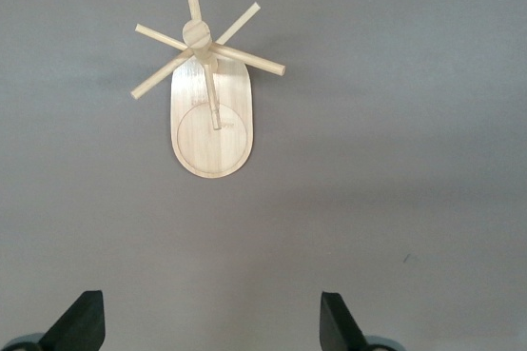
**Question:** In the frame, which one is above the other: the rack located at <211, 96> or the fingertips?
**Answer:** the rack located at <211, 96>

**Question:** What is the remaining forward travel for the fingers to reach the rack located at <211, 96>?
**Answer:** 13.4 inches

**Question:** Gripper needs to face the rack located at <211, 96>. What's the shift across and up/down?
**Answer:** left 0.8 inches, then up 5.4 inches

